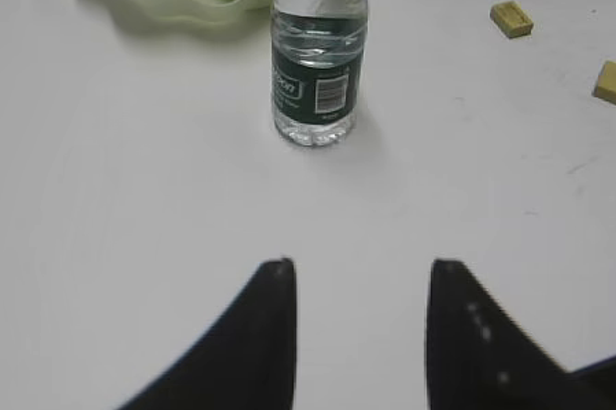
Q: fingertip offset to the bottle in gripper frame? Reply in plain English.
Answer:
1.9 centimetres left, 0.6 centimetres up and 27.6 centimetres forward, relative to the hand.
